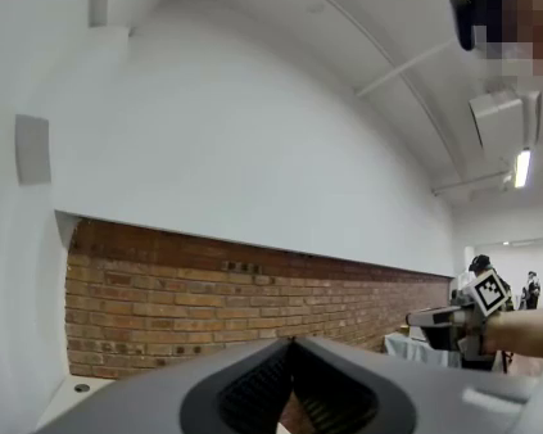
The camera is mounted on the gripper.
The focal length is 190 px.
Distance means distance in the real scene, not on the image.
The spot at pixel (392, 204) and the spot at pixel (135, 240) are 191.9 cm apart.
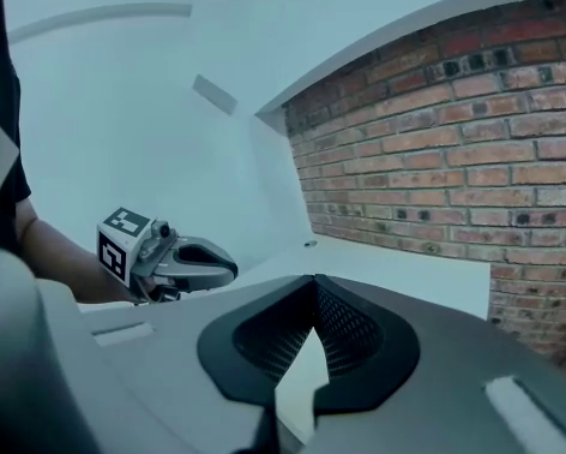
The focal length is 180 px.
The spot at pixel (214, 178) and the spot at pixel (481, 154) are 98.7 cm apart.
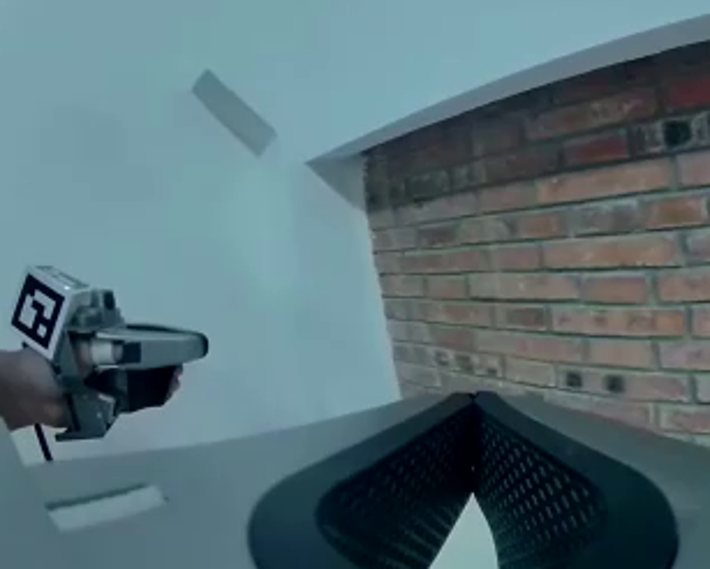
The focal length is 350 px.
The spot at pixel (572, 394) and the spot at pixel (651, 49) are 58.9 cm apart.
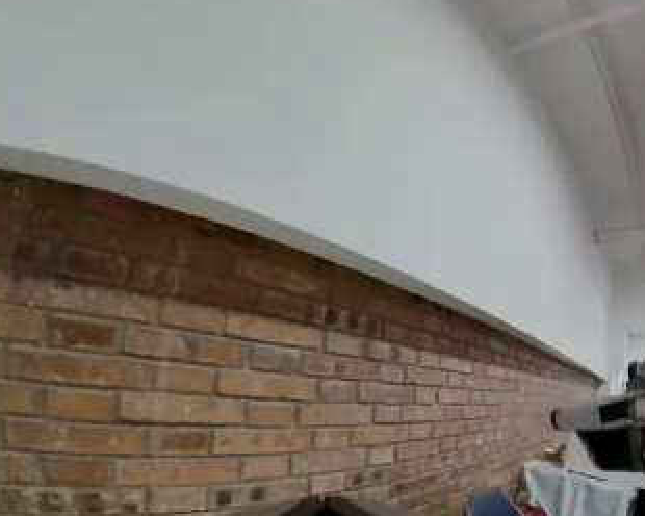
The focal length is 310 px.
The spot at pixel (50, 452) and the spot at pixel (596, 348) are 364.5 cm apart.
